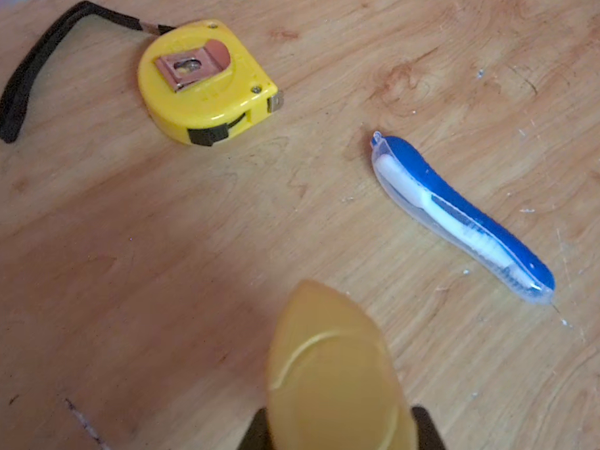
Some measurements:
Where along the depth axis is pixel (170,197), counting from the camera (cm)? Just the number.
21.3

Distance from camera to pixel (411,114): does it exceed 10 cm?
yes

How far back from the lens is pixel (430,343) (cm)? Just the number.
19.6

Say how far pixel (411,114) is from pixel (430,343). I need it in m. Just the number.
0.116

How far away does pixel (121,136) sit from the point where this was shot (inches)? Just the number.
8.8

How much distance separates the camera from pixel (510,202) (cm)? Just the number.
22.5

